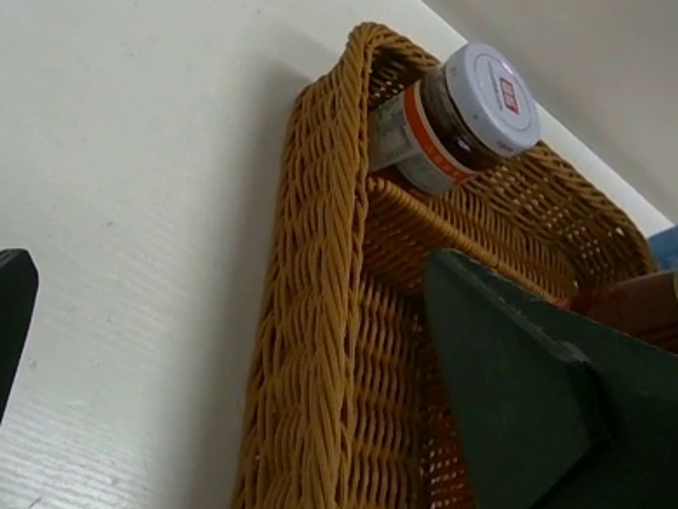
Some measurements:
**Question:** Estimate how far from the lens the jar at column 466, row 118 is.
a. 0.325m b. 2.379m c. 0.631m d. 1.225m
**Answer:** a

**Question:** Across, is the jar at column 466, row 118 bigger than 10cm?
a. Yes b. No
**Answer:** b

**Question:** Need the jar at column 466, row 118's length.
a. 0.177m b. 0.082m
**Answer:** b

